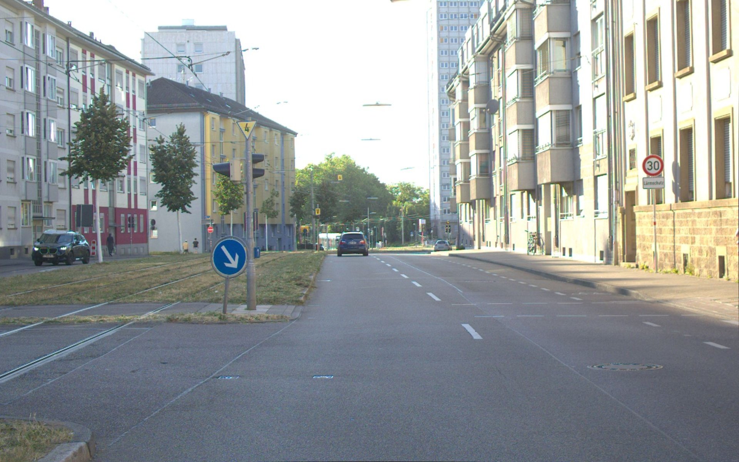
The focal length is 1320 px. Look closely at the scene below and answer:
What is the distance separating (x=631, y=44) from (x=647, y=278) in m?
10.5

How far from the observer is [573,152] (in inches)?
1980

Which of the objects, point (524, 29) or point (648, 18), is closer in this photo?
point (648, 18)

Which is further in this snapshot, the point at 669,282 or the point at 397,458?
the point at 669,282

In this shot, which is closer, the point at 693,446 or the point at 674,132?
the point at 693,446

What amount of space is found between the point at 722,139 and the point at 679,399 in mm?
21825

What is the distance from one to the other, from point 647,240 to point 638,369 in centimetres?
2853

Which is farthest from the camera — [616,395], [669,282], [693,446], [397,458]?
[669,282]

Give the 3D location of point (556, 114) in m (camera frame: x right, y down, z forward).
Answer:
(7.42, -4.33, 51.64)

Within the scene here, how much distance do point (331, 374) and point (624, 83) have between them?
31330mm

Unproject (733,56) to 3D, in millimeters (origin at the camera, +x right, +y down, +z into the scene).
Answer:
(8549, -3942, 30756)

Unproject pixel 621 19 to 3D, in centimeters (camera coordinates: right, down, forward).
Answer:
(828, -669, 4300)

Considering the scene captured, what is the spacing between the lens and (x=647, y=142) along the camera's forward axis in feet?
132

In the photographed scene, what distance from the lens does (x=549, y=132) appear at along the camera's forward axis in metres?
59.5

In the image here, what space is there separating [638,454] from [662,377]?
435cm

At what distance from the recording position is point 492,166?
259 feet

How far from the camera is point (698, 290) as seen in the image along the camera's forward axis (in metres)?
28.4

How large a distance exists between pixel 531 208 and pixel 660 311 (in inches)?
1664

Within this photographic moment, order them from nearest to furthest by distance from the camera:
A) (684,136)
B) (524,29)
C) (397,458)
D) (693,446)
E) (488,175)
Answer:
(397,458), (693,446), (684,136), (524,29), (488,175)

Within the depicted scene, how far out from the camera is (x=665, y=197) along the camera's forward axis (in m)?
38.1

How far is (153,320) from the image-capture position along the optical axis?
2074 cm

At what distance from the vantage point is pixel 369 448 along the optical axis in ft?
29.5

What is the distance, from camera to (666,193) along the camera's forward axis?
38043 mm
